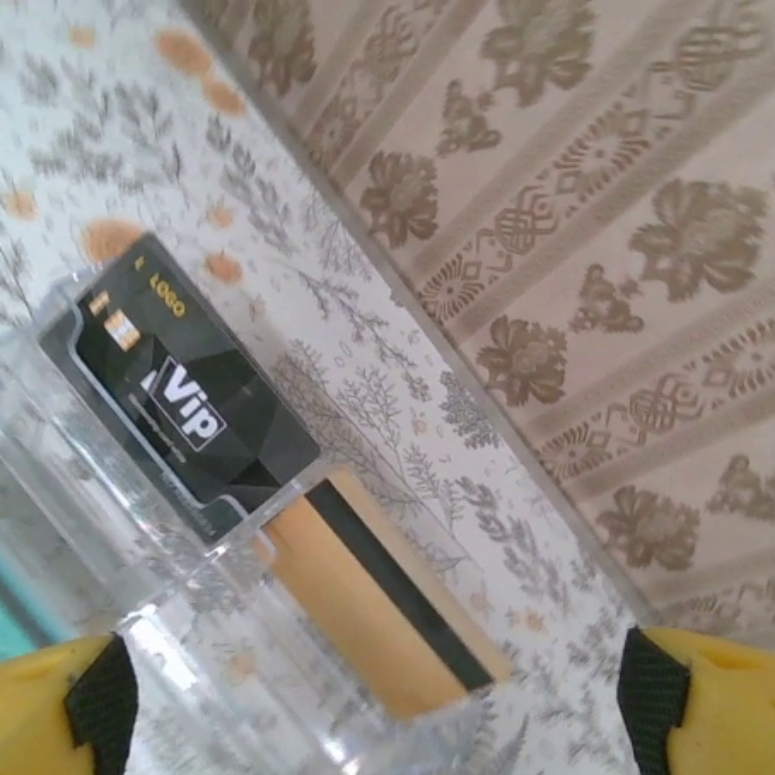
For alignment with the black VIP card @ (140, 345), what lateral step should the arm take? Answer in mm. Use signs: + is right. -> -77
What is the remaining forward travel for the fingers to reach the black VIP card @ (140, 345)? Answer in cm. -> 14.1
